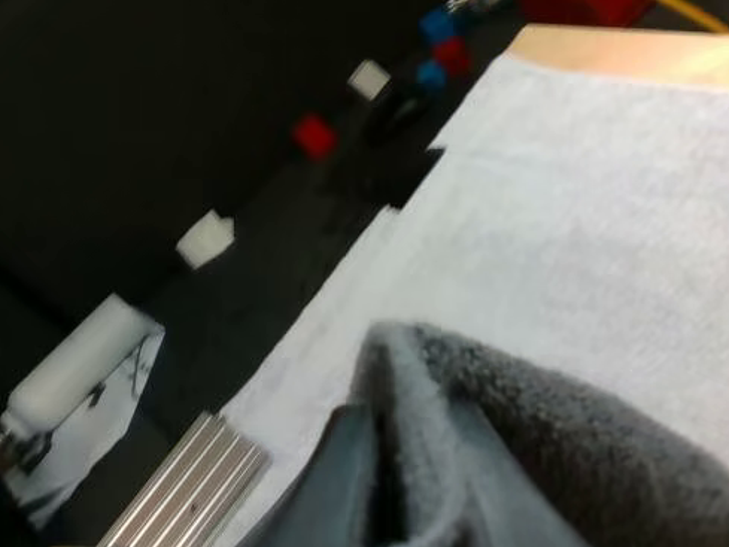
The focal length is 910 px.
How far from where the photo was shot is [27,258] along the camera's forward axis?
1.231 metres

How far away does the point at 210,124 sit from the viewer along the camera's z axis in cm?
122.2

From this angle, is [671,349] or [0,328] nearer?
[671,349]

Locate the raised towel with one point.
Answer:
[586, 489]

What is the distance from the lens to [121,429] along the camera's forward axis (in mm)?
1050

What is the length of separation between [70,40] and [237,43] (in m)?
0.209

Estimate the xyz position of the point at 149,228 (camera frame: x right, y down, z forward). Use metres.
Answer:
(-0.300, -0.063, 1.268)

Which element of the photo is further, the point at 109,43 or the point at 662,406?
the point at 109,43

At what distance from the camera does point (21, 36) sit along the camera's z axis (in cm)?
107.4

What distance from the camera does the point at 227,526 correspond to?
615 millimetres

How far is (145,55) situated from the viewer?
114.3 centimetres

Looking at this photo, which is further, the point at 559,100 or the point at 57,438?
the point at 57,438

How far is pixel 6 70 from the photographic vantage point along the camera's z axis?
42.88 inches

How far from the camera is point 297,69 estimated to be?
48.59 inches

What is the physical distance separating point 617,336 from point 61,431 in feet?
2.515

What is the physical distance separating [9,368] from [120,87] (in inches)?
16.27

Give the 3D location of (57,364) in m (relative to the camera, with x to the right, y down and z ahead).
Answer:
(-0.385, 0.114, 1.142)

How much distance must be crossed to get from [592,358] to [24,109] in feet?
2.729
